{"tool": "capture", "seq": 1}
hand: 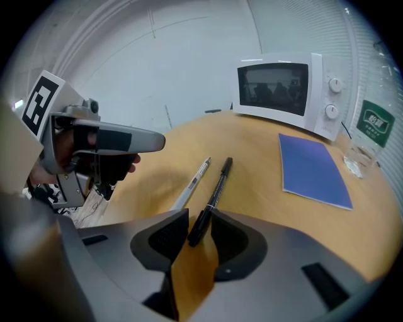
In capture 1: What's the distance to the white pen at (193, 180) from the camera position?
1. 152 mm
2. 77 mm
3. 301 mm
1
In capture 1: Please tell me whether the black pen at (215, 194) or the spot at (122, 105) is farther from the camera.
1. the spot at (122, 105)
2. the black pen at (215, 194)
1
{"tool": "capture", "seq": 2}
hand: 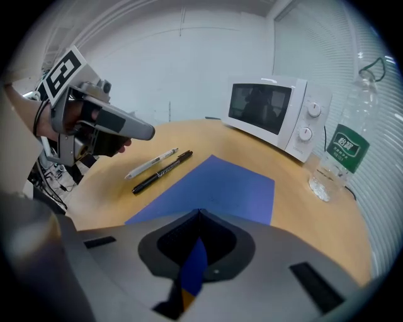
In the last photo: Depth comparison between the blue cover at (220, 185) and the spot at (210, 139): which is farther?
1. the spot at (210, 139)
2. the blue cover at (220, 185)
1
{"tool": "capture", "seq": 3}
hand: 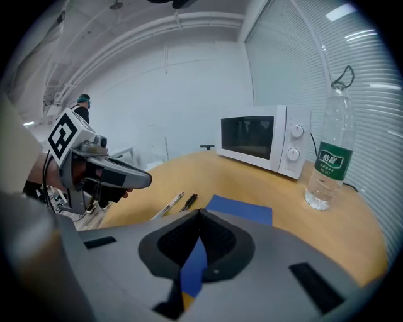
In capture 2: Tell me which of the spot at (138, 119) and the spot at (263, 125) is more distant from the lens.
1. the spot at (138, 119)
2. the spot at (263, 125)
2
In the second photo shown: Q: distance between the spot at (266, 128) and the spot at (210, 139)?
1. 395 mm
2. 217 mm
2
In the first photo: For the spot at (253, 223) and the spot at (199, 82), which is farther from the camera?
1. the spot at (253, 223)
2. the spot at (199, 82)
2
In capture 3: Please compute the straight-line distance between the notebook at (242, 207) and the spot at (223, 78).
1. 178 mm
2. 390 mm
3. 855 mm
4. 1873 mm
4
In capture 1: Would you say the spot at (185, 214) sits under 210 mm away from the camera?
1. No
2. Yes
2
